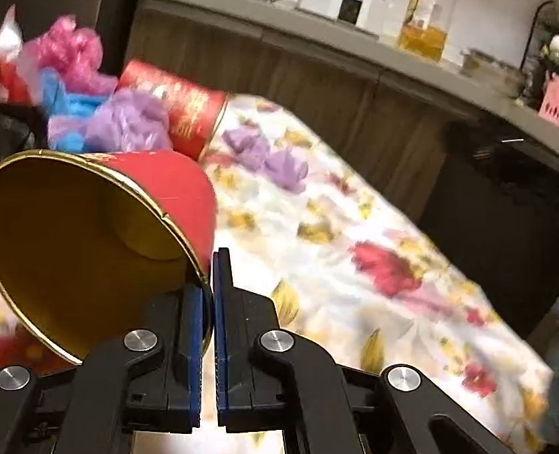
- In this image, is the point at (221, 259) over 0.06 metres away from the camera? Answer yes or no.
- yes
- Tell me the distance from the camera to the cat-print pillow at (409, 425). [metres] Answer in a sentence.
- I can't spot any cat-print pillow.
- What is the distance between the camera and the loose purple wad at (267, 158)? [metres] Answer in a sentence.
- The z-distance from the camera to the loose purple wad at (267, 158) is 0.414 metres.
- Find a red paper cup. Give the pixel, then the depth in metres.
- (107, 231), 0.156 metres
